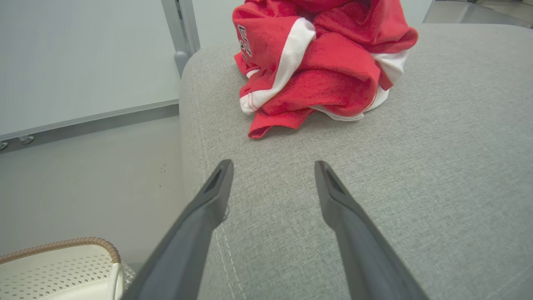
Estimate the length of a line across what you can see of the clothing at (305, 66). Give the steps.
Physical span ~ 18.8 cm
Edges: (239, 70), (405, 60)
Span in the image = sqrt((405 - 239)**2 + (70 - 60)**2) = 166 px
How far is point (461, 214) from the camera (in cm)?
14.9
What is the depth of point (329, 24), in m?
0.179
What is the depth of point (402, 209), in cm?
14.7
